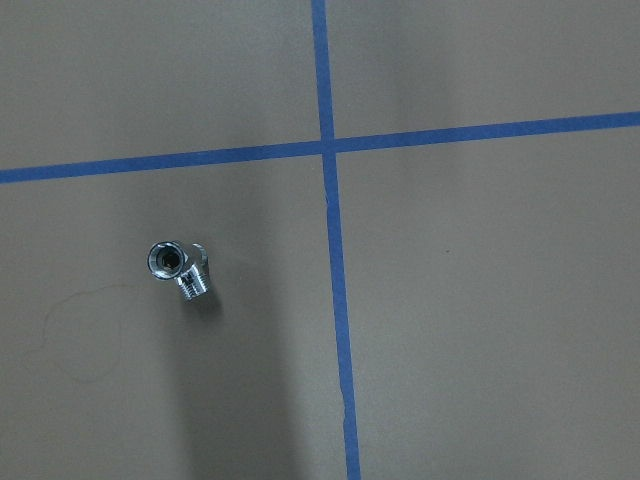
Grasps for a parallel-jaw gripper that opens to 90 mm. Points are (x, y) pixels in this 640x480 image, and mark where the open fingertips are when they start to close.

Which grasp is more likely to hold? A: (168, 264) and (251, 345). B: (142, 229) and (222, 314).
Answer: B

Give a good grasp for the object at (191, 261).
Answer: [[162, 284], [215, 246]]

